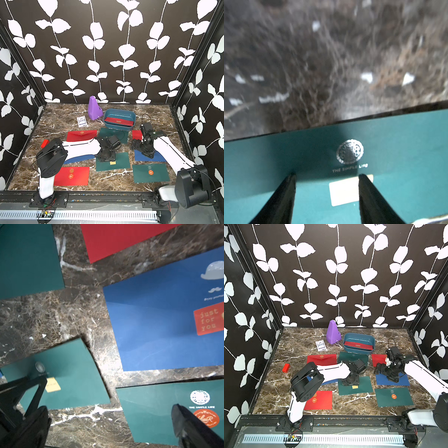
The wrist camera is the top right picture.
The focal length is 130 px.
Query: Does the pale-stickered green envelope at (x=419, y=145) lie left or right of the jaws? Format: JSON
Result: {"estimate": "right"}
